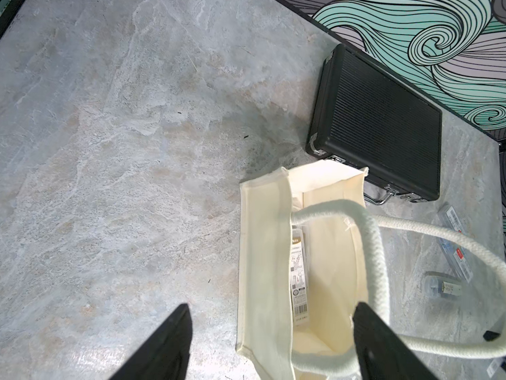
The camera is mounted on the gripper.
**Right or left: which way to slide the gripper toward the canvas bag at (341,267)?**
right

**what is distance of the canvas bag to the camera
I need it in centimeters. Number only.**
32.3

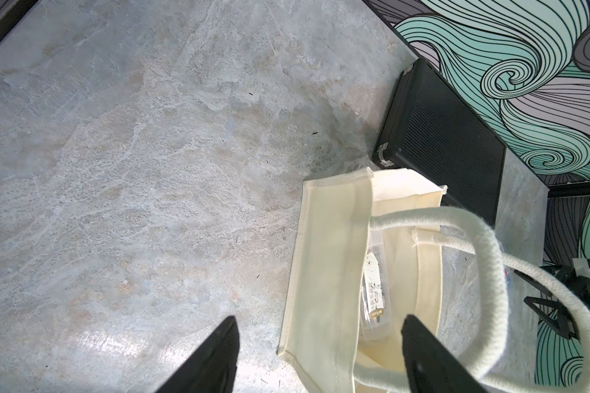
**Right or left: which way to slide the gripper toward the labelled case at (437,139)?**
right

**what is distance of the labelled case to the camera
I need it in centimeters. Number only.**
43.1

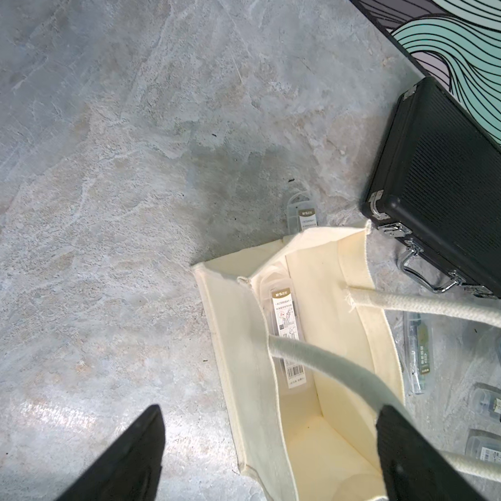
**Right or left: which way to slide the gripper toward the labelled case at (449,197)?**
right

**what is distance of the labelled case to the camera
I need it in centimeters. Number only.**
41.7

